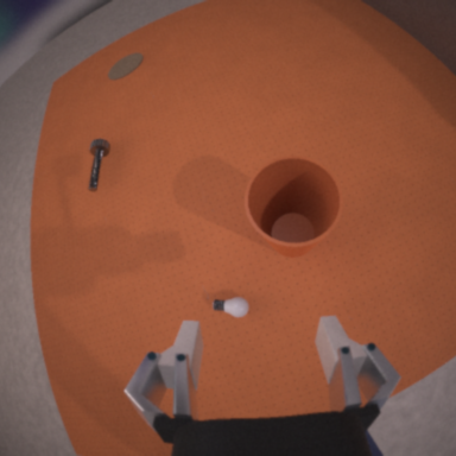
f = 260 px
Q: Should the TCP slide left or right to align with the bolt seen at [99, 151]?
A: left
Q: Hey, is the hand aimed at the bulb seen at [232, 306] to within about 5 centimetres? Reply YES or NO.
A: NO
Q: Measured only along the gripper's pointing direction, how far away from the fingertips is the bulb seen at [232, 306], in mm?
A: 117 millimetres
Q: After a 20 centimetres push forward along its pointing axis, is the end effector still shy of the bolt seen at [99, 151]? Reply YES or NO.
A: YES
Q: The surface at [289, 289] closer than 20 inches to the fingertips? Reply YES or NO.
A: YES
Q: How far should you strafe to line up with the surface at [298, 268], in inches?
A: right 2.3 inches
